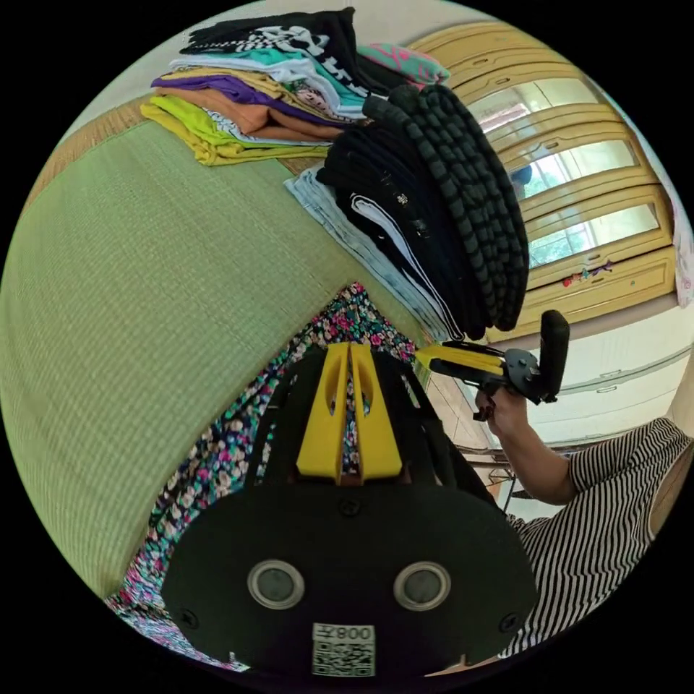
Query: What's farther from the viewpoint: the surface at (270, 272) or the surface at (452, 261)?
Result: the surface at (452, 261)
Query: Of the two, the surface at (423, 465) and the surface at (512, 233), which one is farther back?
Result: the surface at (512, 233)
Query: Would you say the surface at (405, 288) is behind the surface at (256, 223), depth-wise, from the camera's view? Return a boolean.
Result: true
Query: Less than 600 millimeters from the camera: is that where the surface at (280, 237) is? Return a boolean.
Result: true
